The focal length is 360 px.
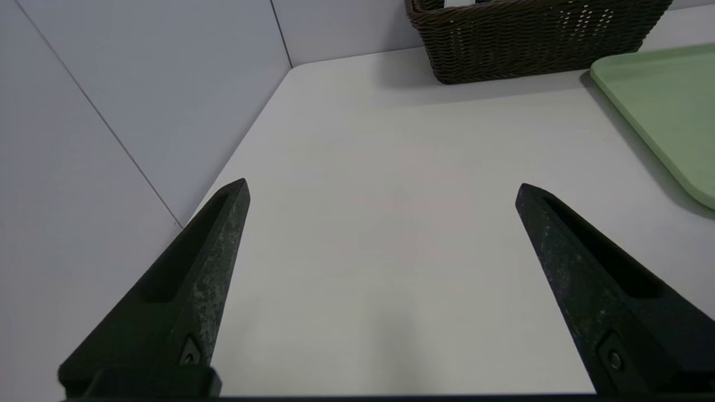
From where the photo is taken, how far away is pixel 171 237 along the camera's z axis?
0.349 m

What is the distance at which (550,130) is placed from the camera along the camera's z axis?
354mm

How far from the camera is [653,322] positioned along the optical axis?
0.225 ft

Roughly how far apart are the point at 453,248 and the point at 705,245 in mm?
157

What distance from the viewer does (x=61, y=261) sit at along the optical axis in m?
0.245

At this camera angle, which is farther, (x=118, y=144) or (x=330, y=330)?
(x=118, y=144)

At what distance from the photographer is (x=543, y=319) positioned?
0.707ft

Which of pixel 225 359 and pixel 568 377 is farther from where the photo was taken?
pixel 225 359

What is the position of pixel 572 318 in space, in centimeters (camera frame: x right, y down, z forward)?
(5.6, 3.0, 9.2)

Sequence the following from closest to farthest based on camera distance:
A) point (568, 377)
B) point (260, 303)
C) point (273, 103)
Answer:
point (568, 377)
point (260, 303)
point (273, 103)

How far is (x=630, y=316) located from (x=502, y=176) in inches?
10.27

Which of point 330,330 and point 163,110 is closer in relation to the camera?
point 330,330

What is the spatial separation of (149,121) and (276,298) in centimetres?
20.5

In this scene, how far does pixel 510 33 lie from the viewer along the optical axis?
0.399 m

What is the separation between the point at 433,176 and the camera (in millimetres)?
338

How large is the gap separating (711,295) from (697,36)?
40.7 centimetres

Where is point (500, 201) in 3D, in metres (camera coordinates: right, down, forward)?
(0.118, -0.001, 0.296)

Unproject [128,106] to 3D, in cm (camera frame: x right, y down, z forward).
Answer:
(-19.6, -8.3, 30.6)

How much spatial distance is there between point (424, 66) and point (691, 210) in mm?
374

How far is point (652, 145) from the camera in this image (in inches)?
11.71

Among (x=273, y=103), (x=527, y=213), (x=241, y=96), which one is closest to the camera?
(x=527, y=213)

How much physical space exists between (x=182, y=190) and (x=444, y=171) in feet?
0.866

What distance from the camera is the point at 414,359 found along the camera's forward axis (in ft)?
0.700
